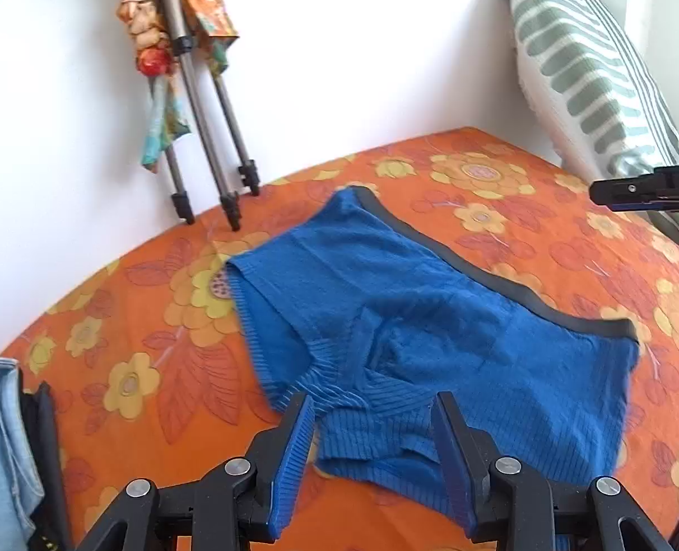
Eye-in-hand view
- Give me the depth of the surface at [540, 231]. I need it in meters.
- 0.388 m
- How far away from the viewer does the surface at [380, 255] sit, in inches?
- 13.6 in
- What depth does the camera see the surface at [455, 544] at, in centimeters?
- 16.5 cm
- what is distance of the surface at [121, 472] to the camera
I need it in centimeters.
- 22.1 cm
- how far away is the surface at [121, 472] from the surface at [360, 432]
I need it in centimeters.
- 21.9 cm
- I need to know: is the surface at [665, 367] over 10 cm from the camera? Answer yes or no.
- yes
